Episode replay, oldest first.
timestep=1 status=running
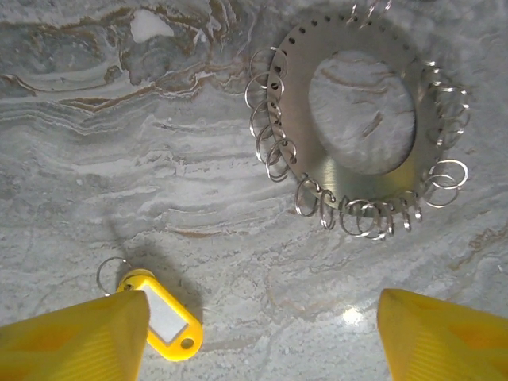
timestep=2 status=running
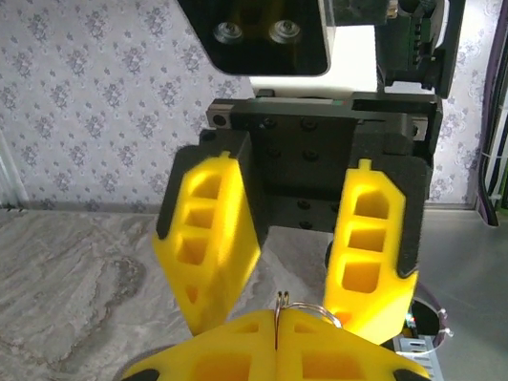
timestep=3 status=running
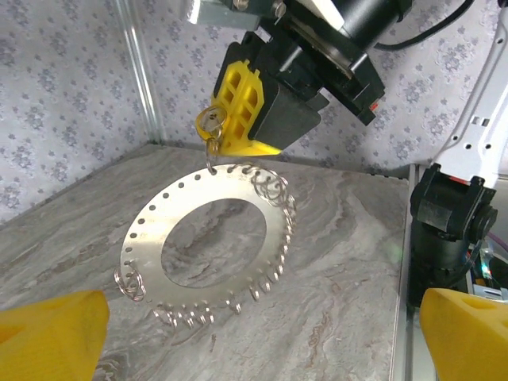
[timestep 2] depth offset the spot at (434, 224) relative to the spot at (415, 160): 0.551 m
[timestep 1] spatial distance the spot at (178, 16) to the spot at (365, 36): 0.126 m
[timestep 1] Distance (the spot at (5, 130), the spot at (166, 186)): 0.073 m
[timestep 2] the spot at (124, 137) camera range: 0.790 m
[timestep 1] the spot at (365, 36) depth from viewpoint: 0.212 m
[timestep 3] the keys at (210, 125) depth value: 0.190 m
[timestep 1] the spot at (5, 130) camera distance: 0.137 m
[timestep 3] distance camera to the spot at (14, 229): 0.593 m
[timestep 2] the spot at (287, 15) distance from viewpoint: 0.104 m
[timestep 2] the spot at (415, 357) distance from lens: 0.436 m
